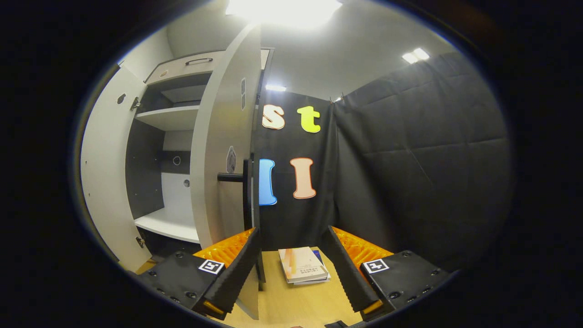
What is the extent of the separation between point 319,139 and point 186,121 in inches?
37.01

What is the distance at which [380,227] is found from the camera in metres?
0.668

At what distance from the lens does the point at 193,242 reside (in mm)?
330

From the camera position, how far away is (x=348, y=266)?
72 mm

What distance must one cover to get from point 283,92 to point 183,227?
1.274 metres

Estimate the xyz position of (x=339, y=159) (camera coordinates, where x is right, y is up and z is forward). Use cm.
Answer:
(38.2, 7.3, 110.0)

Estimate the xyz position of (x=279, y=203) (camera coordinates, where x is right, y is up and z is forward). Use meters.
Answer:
(-0.077, -0.273, 0.929)

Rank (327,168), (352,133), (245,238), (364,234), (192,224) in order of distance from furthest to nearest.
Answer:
(327,168)
(352,133)
(364,234)
(192,224)
(245,238)

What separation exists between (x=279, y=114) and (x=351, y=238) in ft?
3.523

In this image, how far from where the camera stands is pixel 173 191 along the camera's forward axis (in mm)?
560

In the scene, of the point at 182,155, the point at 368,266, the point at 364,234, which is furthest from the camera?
the point at 364,234

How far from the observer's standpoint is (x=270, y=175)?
33.99 inches

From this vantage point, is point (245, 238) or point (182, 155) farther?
point (182, 155)

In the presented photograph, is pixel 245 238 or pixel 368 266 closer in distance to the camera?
pixel 368 266

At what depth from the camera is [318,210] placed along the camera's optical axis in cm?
104.6

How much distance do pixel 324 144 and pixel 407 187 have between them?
0.747 meters

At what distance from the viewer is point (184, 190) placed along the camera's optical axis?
580 mm

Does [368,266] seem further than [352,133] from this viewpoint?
No

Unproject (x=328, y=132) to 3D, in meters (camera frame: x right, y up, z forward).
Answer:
(0.319, 0.333, 1.175)

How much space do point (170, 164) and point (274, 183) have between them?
65.1cm

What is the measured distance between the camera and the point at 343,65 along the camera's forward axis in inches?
58.06

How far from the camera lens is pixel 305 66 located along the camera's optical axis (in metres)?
1.409
